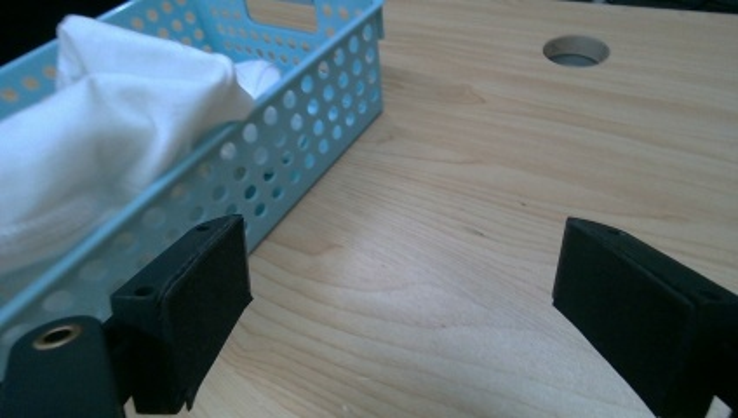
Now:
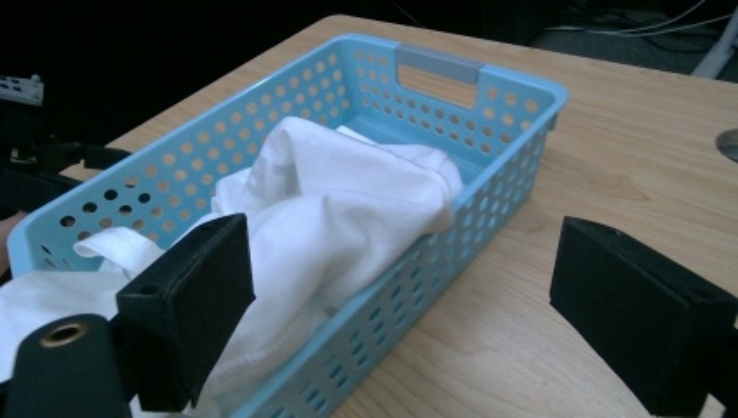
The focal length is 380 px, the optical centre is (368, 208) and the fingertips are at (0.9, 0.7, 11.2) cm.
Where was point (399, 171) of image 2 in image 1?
[186, 58]
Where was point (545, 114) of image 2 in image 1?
[365, 12]
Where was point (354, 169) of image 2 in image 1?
[139, 60]
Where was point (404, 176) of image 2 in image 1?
[192, 63]
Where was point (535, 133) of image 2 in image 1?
[355, 29]
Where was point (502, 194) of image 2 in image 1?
[337, 100]
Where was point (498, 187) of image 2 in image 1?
[328, 90]
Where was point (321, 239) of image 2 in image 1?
[83, 115]
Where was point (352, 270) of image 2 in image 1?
[142, 158]
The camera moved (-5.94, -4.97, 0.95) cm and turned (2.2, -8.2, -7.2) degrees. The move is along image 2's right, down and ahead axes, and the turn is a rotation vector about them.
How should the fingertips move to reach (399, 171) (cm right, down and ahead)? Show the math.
Match in image 1: (186, 58)
Lens distortion: small
Without the rotation = (186, 58) rotated by (-2.2, 8.2, 7.2) degrees = (269, 65)
Parallax in x = 269 - 399 = -130 px
Pixels from centre = 269 - 368 = -99 px
Depth = (focal length · move right - pixels from centre · move ahead) / parallax = (380 · (-5.94) - (-99) · 0.95) / (-130) = (-2257.2 - (-94.05)) / (-130) = -2163.15 / (-130) = 16.6 cm
Right of the camera = (x - centre x) · depth / focal length = (399 - 368) · 16.6 / 380 = 1.4 cm
Down from the camera = (y - centre y) · depth / focal length = (171 - 208) · 16.6 / 380 = -1.6 cm
Offset = (right, down, depth) - fingertips = (1.4, -1.6, 16.6) - (0.9, 0.7, 11.2) = (0.5, -2.3, 5.4) cm
Would closing now pinch that exact spot? no
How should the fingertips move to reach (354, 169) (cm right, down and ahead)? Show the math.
Match in image 1: (139, 60)
Lens distortion: small
Without the rotation = (139, 60) rotated by (-2.2, 8.2, 7.2) degrees = (227, 64)
Parallax in x = 227 - 354 = -127 px
Pixels from centre = 227 - 368 = -141 px
Depth = (focal length · move right - pixels from centre · move ahead) / parallax = (380 · (-5.94) - (-141) · 0.95) / (-127) = (-2257.2 - (-133.95)) / (-127) = -2123.25 / (-127) = 16.7 cm
Right of the camera = (x - centre x) · depth / focal length = (354 - 368) · 16.7 / 380 = -0.6 cm
Down from the camera = (y - centre y) · depth / focal length = (169 - 208) · 16.7 / 380 = -1.7 cm
Offset = (right, down, depth) - fingertips = (-0.6, -1.7, 16.7) - (0.9, 0.7, 11.2) = (-1.5, -2.4, 5.5) cm
Would closing now pinch that exact spot? no
